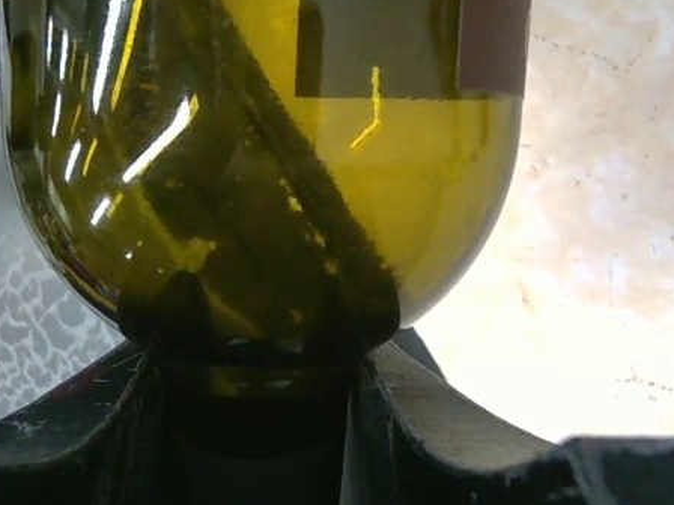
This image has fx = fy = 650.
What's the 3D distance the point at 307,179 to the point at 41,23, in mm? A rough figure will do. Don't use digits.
forty-one millimetres
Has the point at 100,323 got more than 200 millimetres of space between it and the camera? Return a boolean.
true
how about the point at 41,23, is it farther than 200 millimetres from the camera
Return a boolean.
false
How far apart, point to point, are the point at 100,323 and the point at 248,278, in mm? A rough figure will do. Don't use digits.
four hundred forty-five millimetres
